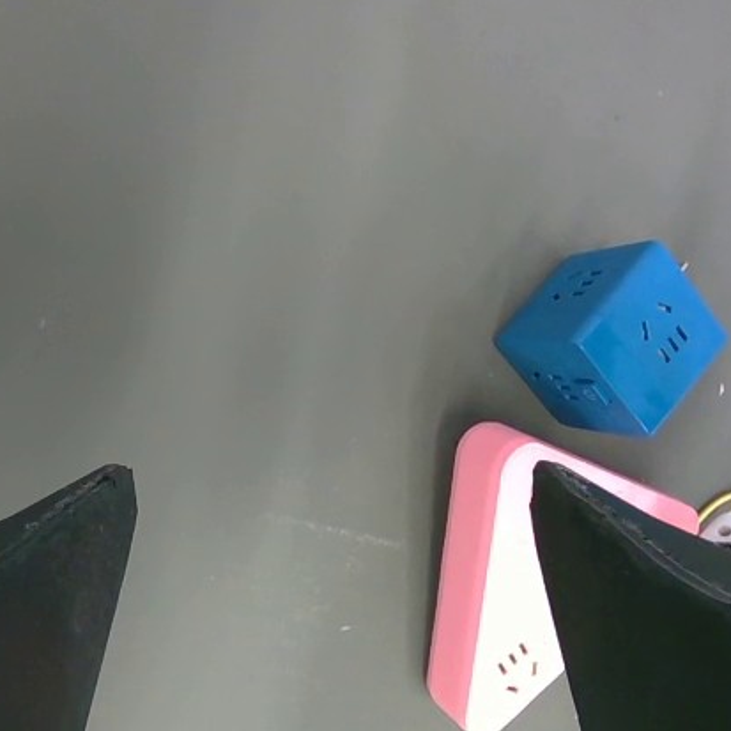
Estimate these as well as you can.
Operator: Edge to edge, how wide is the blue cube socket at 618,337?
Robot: approximately 82 millimeters
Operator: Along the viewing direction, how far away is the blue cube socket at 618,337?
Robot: approximately 273 millimeters
